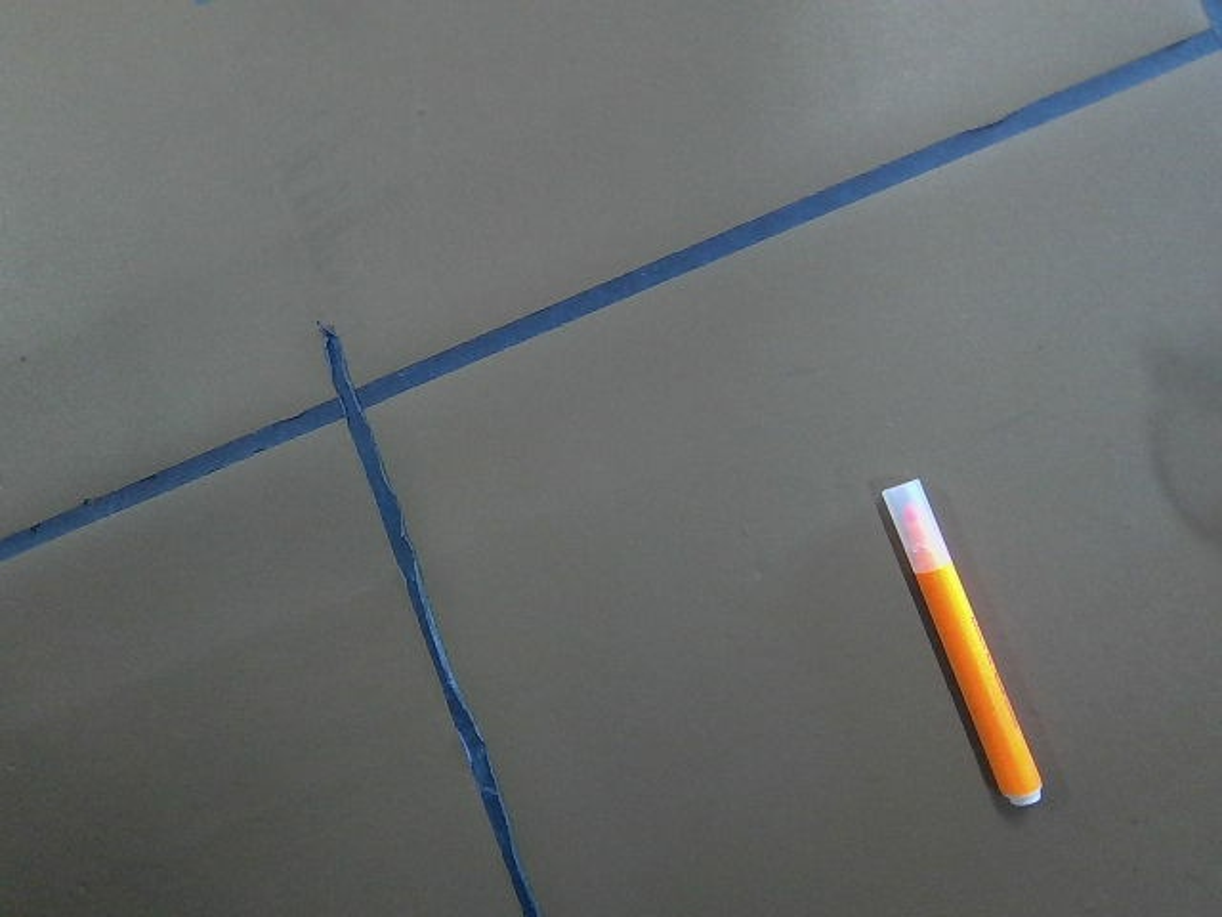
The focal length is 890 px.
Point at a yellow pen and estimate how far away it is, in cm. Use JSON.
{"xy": [995, 721], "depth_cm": 35.2}
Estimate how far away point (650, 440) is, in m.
0.382
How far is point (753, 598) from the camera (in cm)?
37.3
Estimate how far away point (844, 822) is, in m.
0.363
